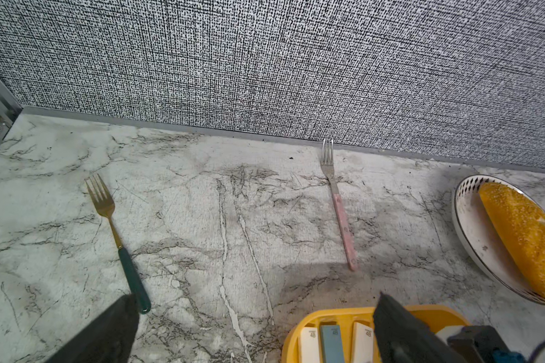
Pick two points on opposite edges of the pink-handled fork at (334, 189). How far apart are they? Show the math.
Physical size ≈ 21.7 cm
Edges: (324, 140), (351, 270)
Apparent size = √((351 - 324)² + (270 - 140)²) = 133 px
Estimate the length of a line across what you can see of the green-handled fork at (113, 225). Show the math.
Physical size ≈ 19.5 cm
Edges: (93, 177), (149, 310)
Apparent size = √((149 - 93)² + (310 - 177)²) = 144 px
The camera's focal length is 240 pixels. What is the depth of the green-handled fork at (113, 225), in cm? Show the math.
Depth = focal length × physical size / apparent size = 240 × 19.5 / 144 = 32.5 cm
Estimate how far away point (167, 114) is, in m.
0.44
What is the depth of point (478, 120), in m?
0.46
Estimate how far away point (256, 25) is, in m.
0.33
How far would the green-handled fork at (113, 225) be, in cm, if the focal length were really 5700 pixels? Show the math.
Depth = focal length × physical size / apparent size = 5700 × 19.5 / 144 = 771.9 cm
